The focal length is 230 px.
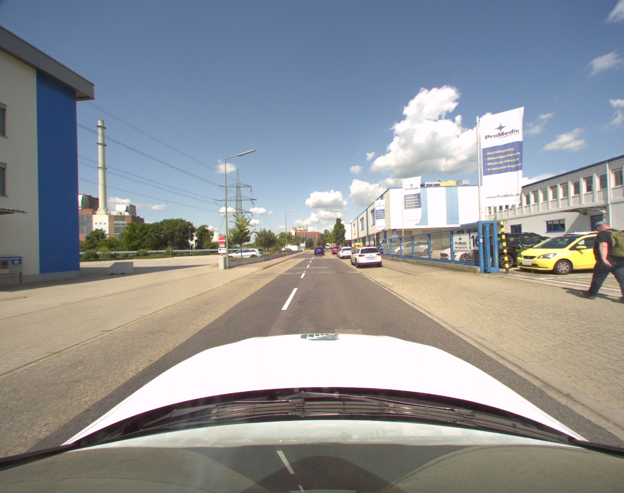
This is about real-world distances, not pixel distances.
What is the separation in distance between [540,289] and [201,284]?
12.4m

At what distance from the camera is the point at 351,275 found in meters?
12.2

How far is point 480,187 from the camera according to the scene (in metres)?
10.7

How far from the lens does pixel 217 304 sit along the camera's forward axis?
6.49 m

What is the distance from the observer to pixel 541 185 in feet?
86.5

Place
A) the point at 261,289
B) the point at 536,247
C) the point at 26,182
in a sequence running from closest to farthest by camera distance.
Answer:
the point at 261,289
the point at 536,247
the point at 26,182

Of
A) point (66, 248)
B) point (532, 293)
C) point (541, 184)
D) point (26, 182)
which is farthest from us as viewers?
point (541, 184)

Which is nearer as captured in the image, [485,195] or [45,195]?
[485,195]

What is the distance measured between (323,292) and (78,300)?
27.2ft

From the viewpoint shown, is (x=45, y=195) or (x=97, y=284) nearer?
(x=97, y=284)

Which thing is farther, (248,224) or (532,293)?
(248,224)

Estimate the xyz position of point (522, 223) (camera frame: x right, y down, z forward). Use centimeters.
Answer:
(2568, -265, 2909)

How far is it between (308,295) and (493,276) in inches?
274

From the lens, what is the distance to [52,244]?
1377cm

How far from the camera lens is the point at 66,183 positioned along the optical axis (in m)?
14.6

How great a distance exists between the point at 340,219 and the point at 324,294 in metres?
33.0

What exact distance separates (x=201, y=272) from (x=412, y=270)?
1351 cm

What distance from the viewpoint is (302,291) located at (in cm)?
798

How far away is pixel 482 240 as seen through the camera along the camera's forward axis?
1058cm

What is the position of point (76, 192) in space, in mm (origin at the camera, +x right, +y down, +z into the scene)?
(-15555, -3393, 15149)

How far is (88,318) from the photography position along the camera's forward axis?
576 centimetres

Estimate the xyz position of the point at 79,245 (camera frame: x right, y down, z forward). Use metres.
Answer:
(-15.40, 0.05, 15.20)

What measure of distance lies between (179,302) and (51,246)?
13.3 meters
